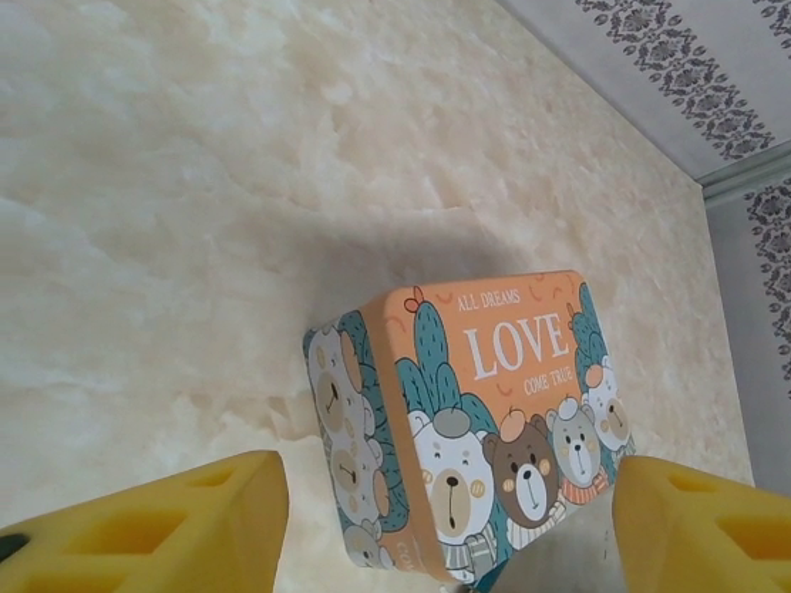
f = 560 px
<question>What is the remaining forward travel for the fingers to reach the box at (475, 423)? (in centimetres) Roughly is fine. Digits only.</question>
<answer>13</answer>
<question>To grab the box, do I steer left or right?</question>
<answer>right</answer>
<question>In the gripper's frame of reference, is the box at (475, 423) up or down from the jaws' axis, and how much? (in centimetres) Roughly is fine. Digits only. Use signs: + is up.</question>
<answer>-10</answer>
